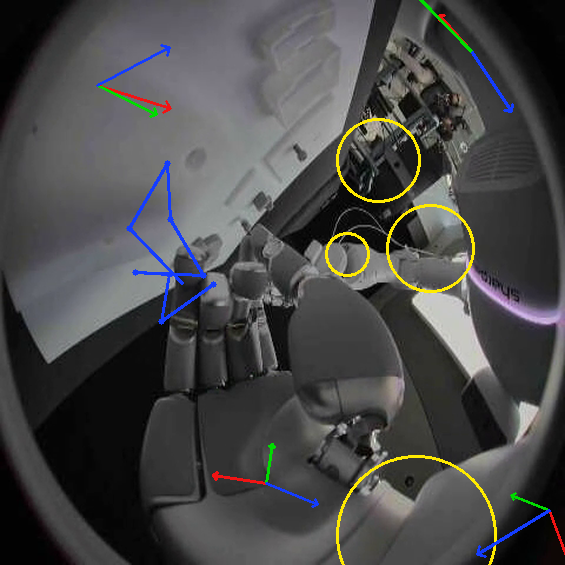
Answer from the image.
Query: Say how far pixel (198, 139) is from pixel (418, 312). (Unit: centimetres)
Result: Somewhere around 258.0 centimetres.
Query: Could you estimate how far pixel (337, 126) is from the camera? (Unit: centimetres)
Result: About 22.6 centimetres.
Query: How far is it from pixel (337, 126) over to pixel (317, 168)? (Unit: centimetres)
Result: Somewhere around 17.4 centimetres.
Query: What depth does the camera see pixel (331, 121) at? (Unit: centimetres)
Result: Maybe 19.3 centimetres.
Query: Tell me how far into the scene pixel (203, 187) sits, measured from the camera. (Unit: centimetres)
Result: 12.5 centimetres, roughly.
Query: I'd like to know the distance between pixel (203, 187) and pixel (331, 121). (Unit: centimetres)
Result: It comes to 21.3 centimetres.
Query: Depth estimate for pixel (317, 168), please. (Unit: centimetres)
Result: About 39.8 centimetres from the camera.
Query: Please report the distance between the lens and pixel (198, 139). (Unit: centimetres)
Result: 7.9 centimetres, roughly.
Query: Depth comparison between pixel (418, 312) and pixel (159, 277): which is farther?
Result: Pixel (418, 312) lies farther out.
